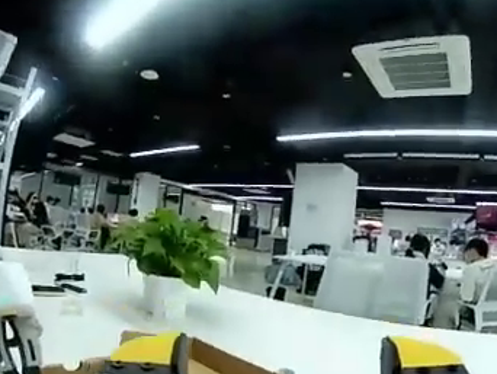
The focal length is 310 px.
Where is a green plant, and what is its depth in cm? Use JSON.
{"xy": [167, 246], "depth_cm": 82.2}
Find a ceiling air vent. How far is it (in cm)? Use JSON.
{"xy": [429, 66], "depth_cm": 215.9}
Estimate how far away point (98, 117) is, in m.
4.265
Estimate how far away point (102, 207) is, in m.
4.599
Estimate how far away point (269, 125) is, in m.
4.215
